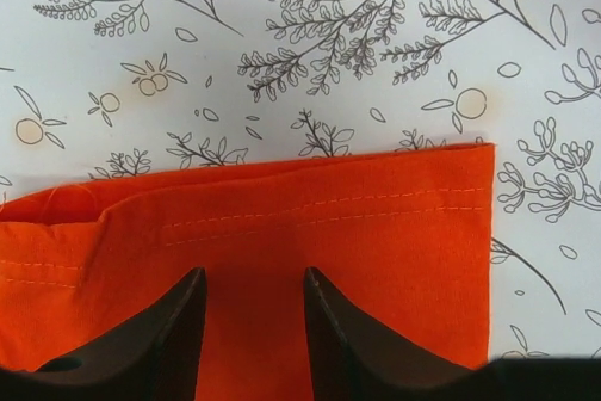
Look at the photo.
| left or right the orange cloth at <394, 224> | right |
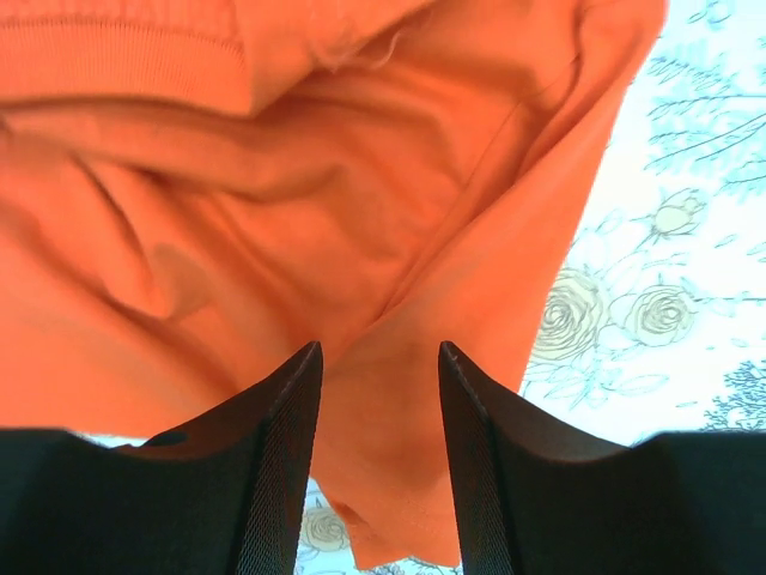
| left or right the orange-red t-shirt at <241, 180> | left |
